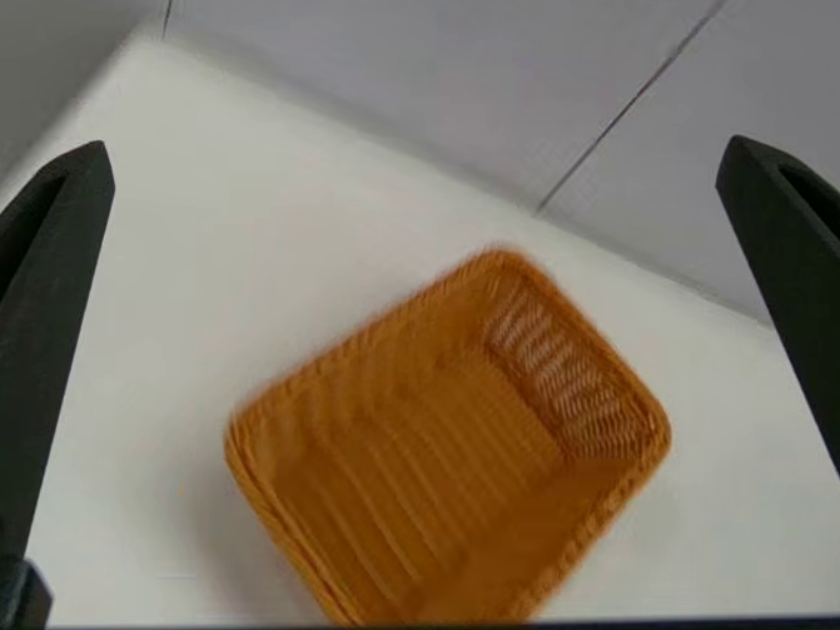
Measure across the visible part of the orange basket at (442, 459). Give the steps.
Actual size ≈ 19.5 cm
Edges: (362, 329), (553, 591)
Apparent size = √((553 − 362)² + (591 − 329)²) = 324 px
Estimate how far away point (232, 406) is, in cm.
56.9
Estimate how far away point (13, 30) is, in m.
0.812
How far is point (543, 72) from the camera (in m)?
0.660
